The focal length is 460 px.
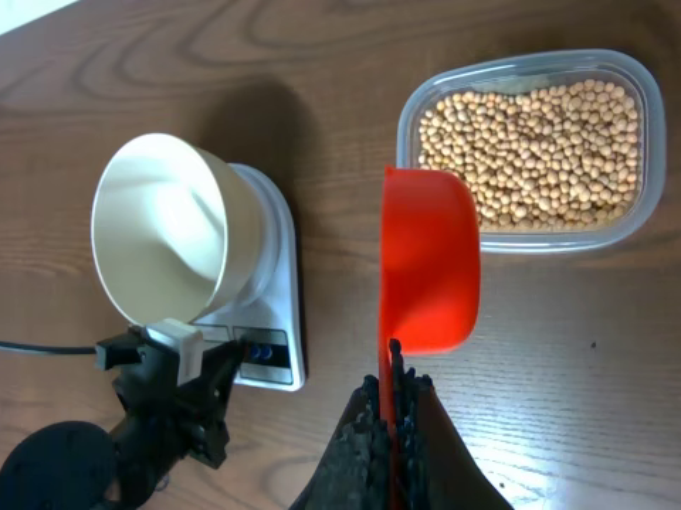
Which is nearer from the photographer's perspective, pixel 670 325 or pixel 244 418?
pixel 670 325

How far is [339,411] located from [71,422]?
0.723ft

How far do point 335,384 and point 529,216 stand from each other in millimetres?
246

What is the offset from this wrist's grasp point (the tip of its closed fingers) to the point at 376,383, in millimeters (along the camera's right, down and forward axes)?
(-1, -10, -7)

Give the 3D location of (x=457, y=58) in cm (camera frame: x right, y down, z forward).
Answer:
(9.5, -15.9, 36.4)

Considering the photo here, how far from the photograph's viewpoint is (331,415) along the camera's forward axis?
1.453ft

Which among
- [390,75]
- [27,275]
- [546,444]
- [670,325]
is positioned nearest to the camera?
[670,325]

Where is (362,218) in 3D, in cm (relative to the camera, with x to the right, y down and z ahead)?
(2.1, -3.3, 41.5)

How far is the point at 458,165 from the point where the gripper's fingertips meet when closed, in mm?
244

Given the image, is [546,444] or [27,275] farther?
[27,275]

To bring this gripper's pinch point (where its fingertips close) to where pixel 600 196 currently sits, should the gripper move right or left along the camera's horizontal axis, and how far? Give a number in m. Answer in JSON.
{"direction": "right", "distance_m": 0.150}

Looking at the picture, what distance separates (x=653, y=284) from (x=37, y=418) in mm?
801

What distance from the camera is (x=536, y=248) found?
0.274 meters

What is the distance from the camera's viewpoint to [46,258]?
26.48 inches

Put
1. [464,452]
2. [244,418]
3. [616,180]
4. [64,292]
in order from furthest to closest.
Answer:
[64,292]
[244,418]
[616,180]
[464,452]

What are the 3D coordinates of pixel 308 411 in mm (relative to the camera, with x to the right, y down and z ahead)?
(-30, 154, 456)

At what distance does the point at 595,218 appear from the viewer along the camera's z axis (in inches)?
10.62

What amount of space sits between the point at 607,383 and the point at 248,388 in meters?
0.342

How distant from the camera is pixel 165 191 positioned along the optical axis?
0.460 metres

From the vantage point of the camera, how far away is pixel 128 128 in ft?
1.875

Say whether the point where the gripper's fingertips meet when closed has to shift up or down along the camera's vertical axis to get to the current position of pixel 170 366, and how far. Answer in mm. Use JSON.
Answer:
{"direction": "down", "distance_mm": 48}

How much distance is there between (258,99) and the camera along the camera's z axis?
0.469m

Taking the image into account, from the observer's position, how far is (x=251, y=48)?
471mm

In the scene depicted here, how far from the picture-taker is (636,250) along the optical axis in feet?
1.003

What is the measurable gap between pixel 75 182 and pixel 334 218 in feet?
1.309

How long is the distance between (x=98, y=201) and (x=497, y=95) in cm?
35.6

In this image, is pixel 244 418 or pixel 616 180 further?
pixel 244 418
